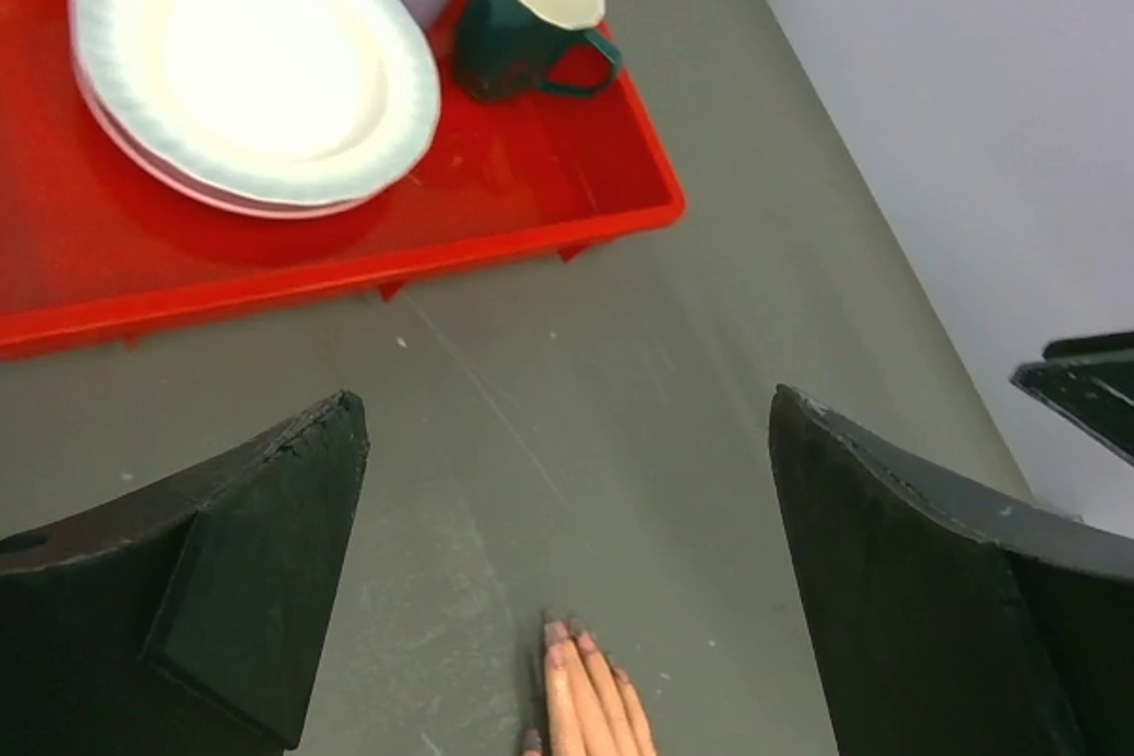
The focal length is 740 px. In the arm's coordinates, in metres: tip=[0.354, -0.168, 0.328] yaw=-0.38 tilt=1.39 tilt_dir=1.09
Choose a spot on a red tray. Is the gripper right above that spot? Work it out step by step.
Red tray: at (72, 252)
Going straight down, the gripper lands at: (287, 586)
Gap right in the image ≈ -0.144 m
Gap up in the image ≈ 0.158 m
Image right, in the arm's axes = (cos(yaw), sin(yaw)) = (cos(-0.38), sin(-0.38)) = (0.929, -0.371)
Image up, in the arm's axes = (-sin(yaw), cos(yaw)) = (0.371, 0.929)
Move = gap right · image right + gap up · image up = -0.144 · (0.929, -0.371) + 0.158 · (0.371, 0.929) = (-0.075, 0.200) m
Goal = tip + move = (0.354, -0.168) + (-0.075, 0.200) = (0.279, 0.032) m
Distance to move = √((-0.075)² + 0.200²) = 0.214 m
Lined up (within 0.02 m)? 0.214 ≥ 0.02, so no
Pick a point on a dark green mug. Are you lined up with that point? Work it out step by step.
Dark green mug: at (535, 6)
Going straight down, the gripper lands at: (287, 586)
Gap right in the image ≈ 0.071 m
Gap up in the image ≈ 0.347 m
Image right, in the arm's axes = (cos(yaw), sin(yaw)) = (cos(-0.38), sin(-0.38)) = (0.929, -0.371)
Image up, in the arm's axes = (-sin(yaw), cos(yaw)) = (0.371, 0.929)
Move = gap right · image right + gap up · image up = 0.071 · (0.929, -0.371) + 0.347 · (0.371, 0.929) = (0.195, 0.296) m
Goal = tip + move = (0.354, -0.168) + (0.195, 0.296) = (0.549, 0.128) m
Distance to move = √(0.195² + 0.296²) = 0.354 m
Lined up (within 0.02 m)? 0.354 ≥ 0.02, so no
